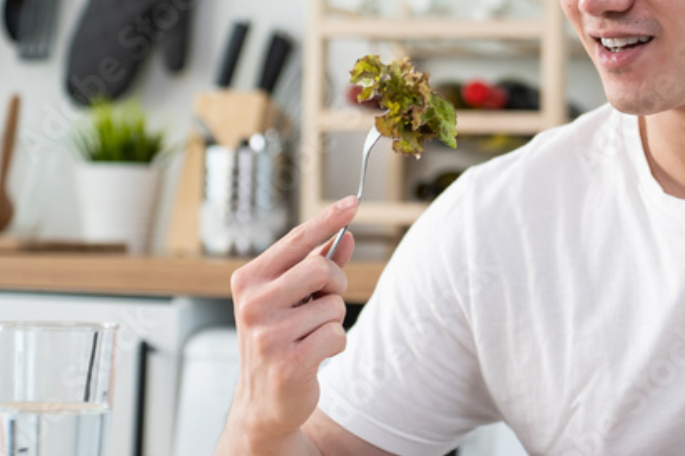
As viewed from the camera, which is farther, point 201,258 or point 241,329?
point 201,258

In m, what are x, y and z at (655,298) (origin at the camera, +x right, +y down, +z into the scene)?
(0.29, 0.06, 1.32)

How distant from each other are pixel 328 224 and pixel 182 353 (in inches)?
55.5

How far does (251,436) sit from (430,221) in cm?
37

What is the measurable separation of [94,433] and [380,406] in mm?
582

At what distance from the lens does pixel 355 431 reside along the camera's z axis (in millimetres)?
1352

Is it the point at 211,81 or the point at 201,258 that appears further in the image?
the point at 211,81

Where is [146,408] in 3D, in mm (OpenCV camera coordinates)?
(-307, 283, 2382)

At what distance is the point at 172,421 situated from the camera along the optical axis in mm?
2378

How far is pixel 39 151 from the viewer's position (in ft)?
10.6

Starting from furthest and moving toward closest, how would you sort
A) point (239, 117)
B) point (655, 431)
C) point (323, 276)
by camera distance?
1. point (239, 117)
2. point (655, 431)
3. point (323, 276)

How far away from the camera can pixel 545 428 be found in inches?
54.3

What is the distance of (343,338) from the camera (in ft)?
3.56

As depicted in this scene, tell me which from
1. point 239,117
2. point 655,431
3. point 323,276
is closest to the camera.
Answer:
point 323,276

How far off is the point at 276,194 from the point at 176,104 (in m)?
0.46

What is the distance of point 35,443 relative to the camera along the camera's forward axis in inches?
31.2

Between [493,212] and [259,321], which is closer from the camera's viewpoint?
[259,321]

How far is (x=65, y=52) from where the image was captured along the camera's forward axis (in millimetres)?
3188

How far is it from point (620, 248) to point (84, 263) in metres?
1.28

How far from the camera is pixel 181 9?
307 cm

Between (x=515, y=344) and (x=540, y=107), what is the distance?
4.28 ft

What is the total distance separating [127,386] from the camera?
7.79ft

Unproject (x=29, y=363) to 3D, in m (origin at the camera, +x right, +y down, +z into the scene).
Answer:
(-0.16, 0.07, 0.80)
